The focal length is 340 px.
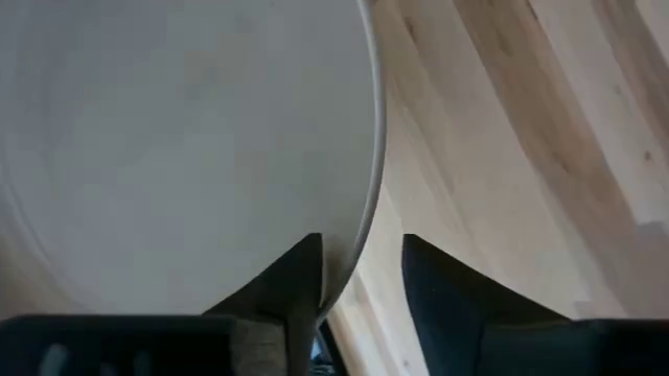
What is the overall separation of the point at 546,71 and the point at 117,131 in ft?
0.849

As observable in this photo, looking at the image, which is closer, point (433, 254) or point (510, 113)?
point (433, 254)

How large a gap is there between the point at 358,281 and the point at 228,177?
1.051 feet

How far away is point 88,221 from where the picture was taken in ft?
0.450

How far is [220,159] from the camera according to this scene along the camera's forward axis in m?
0.126

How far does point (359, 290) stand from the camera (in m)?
0.416

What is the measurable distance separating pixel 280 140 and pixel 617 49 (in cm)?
22.1

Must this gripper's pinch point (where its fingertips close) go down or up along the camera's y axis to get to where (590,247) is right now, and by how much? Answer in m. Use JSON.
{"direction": "down", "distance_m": 0.020}

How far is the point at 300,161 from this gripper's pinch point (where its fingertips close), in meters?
0.036

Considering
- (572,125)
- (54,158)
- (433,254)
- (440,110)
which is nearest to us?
(433,254)

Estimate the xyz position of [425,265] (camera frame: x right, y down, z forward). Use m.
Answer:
(0.022, 0.018, 0.083)

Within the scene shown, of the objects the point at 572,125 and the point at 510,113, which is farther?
the point at 510,113

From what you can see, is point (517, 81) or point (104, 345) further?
point (517, 81)

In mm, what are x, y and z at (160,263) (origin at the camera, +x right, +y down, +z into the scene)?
(-67, 28, 129)

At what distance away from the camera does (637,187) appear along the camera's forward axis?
8.31 inches

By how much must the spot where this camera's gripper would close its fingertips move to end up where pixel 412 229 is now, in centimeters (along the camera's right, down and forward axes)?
(6.6, 1.9, 23.0)

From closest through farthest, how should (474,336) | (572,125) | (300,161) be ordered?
(474,336) < (300,161) < (572,125)

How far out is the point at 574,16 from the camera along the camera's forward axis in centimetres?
21.4

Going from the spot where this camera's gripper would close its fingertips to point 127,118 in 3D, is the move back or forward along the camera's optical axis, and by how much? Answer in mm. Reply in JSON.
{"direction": "forward", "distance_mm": 24}

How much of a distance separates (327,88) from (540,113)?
8.01 inches

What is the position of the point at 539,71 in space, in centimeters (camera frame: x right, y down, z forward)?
(14.2, -8.4, 23.4)

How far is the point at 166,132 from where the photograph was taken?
130mm

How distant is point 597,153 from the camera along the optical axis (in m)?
0.221

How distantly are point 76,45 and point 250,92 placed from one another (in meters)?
0.076

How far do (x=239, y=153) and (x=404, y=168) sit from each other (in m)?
0.232

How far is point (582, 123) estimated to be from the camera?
0.734 feet

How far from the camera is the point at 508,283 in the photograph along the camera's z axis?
0.927 feet
